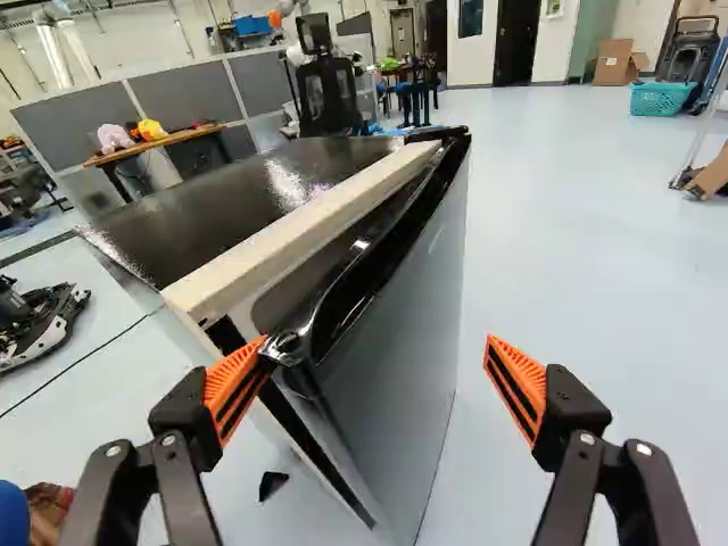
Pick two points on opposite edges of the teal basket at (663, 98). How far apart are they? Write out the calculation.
Physical size: about 35.1 cm
Endpoints: (663, 81), (663, 116)
Apparent size = 116 - 81 = 35 px
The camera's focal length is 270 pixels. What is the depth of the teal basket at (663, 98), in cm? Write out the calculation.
Distance from the camera = focal length * physical size / apparent size = 270 * 35.1 / 35 = 270.8 cm
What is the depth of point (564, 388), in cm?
12.1
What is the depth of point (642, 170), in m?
2.015
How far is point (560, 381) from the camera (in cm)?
12.6
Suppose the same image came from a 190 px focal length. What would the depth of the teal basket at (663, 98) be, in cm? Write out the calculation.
Distance from the camera = focal length * physical size / apparent size = 190 * 35.1 / 35 = 190.5 cm
